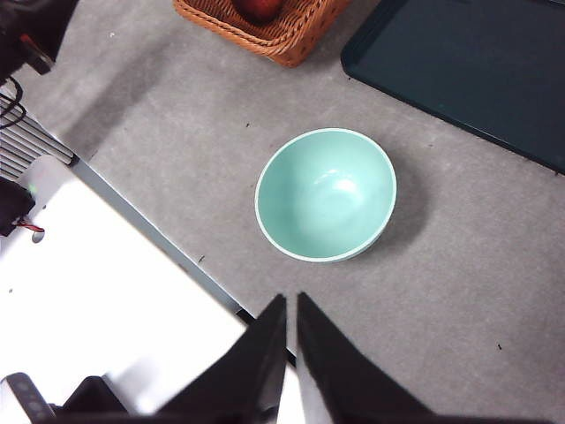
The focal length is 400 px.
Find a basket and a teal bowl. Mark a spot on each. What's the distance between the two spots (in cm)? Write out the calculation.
Basket: pixel (285, 40), depth ~ 39.3 cm
Teal bowl: pixel (327, 190), depth ~ 38.7 cm
Gap in the image plane ~ 15.4 cm
Depth gap = 39.3 - 38.7 = 0.6 cm
Total distance = sqrt(gap in the image plane**2 + depth gap**2) = sqrt(15.4**2 + 0.6**2) = 15.4 cm
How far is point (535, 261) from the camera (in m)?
0.31
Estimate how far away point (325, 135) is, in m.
0.36
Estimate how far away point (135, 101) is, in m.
0.52
